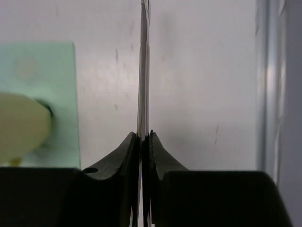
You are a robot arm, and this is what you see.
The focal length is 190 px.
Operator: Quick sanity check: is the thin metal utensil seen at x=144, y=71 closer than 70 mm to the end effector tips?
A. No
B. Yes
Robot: A. No
